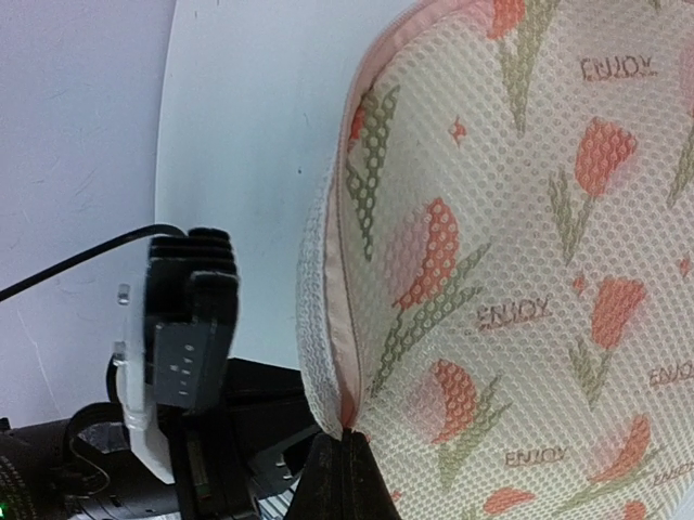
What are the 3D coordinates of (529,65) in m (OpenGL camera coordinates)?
(0.076, 0.078, -0.123)

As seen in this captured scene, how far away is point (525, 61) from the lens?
4.84 inches

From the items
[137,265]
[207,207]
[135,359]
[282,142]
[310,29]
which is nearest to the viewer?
[135,359]

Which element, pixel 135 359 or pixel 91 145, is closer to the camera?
pixel 135 359

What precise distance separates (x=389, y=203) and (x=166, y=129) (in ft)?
1.44

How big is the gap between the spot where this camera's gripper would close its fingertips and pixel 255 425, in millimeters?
54

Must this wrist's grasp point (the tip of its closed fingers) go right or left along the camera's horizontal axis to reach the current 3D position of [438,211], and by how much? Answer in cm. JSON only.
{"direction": "right", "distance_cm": 3.8}

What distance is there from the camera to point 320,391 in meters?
0.09

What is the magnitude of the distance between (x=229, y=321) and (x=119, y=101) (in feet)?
1.68

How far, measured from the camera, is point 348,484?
0.07 metres

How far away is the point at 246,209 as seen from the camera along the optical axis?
0.33 metres

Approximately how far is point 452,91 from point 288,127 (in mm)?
164

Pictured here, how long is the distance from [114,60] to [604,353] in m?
0.60

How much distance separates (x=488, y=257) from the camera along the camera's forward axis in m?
0.14

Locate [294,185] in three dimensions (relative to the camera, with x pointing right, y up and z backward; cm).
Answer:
(-3.4, 5.6, -27.5)

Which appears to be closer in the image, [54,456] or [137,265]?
[54,456]

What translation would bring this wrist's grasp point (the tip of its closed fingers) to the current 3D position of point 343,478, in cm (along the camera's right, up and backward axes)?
(0.0, 0.5, 2.3)

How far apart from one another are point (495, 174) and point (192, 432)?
15.5cm

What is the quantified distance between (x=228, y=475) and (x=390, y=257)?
0.10 m

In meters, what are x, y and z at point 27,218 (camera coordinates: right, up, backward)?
(-0.433, 0.059, -0.391)

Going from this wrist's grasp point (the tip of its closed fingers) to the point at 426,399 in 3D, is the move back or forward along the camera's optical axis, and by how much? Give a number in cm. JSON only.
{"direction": "forward", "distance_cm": 4.0}

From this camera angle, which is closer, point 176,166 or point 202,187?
point 202,187

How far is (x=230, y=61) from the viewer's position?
0.32 meters

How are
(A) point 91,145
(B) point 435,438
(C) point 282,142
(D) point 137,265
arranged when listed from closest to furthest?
1. (B) point 435,438
2. (C) point 282,142
3. (A) point 91,145
4. (D) point 137,265

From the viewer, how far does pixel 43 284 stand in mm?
433

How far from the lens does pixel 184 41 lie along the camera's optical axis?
15.71 inches

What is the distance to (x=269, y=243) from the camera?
1.012ft
